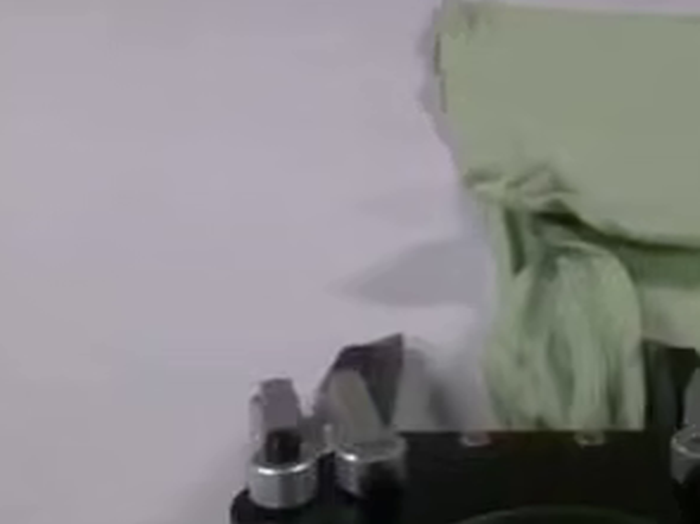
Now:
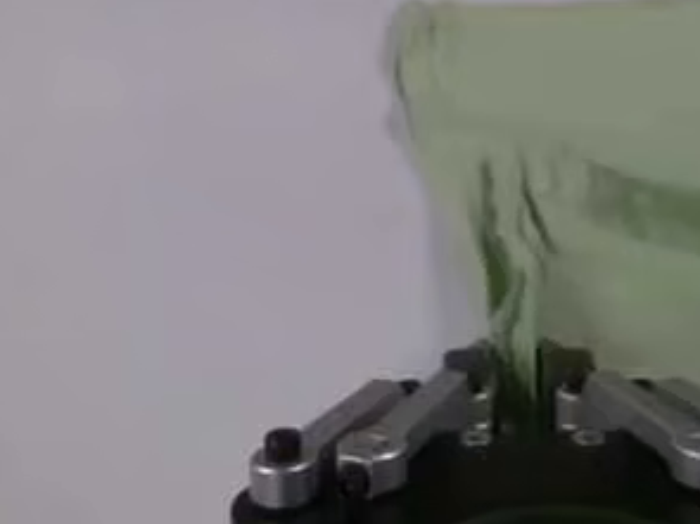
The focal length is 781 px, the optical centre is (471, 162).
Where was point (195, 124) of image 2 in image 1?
[108, 272]
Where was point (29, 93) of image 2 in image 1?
out of view
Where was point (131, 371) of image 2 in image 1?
out of view
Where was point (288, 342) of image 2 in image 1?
out of view
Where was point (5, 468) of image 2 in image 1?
out of view
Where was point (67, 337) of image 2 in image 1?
out of view
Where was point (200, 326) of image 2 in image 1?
out of view
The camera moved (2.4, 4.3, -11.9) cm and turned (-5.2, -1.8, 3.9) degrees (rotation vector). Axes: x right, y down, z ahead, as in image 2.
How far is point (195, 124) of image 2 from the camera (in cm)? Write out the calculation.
Match in image 1: (108, 272)
Lens distortion: small
Without the rotation = (108, 272) rotated by (5.2, 1.8, -3.9) degrees = (147, 222)
Parallax in y = 222 - 124 = 98 px
Pixels from centre = 222 - 162 = 60 px
Depth = (focal length * move down - pixels from centre * move ahead) / parallax = (781 * 4.3 - 60 * (-11.9)) / 98 = (3358.3 - (-714)) / 98 = 4072.3 / 98 = 41.6 cm
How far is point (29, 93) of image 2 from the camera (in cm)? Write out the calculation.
Match in image 1: out of view, so can't triangulate
Depth ~ 43.1 cm
